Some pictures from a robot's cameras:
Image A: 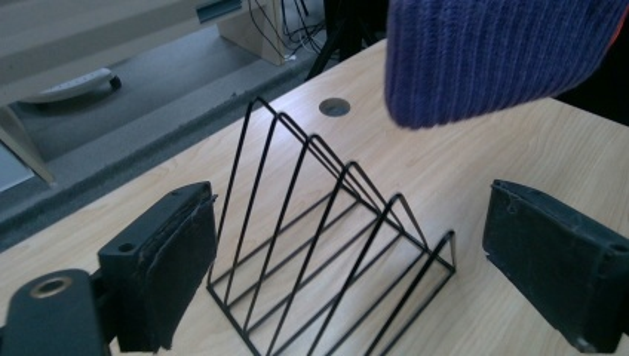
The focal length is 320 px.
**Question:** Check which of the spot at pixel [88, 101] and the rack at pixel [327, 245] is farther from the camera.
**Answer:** spot at pixel [88, 101]

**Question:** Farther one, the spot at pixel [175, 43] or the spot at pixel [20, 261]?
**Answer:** spot at pixel [175, 43]

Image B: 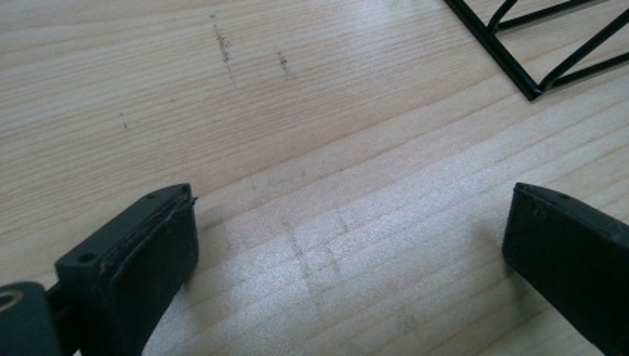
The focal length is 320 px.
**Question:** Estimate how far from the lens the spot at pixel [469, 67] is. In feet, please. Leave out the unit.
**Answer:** 0.4

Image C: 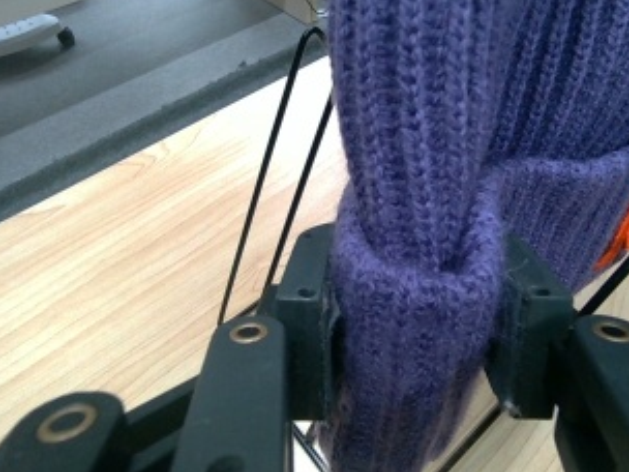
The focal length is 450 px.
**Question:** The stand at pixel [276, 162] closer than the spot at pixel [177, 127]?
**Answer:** yes

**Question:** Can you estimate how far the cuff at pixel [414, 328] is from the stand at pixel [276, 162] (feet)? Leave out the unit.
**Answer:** 1.1

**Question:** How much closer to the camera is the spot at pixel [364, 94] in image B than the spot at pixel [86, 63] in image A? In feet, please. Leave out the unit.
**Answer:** 3.2

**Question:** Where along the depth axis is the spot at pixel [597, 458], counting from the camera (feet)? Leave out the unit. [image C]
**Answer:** 0.2

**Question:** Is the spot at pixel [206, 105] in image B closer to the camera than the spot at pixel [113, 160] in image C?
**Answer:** yes

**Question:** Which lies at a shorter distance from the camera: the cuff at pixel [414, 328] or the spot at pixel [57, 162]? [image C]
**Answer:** cuff at pixel [414, 328]

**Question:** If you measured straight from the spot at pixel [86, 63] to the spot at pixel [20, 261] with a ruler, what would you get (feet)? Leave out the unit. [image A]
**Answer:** 3.4

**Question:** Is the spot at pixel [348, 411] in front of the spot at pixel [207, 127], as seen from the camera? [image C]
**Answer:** yes

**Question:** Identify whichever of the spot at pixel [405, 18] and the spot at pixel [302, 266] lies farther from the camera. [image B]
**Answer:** spot at pixel [405, 18]

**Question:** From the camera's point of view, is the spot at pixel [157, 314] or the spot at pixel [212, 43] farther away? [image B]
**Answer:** spot at pixel [212, 43]

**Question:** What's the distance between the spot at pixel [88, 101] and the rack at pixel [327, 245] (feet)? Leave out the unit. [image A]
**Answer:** 5.6

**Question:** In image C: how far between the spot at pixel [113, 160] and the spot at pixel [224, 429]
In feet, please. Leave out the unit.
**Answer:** 4.4

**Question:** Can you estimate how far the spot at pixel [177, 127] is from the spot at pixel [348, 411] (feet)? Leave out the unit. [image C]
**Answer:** 4.4

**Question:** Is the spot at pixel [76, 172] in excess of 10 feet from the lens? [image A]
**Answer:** no

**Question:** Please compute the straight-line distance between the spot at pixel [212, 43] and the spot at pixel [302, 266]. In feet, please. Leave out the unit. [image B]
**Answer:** 0.3

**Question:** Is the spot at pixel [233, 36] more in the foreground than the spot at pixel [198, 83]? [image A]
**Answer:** no

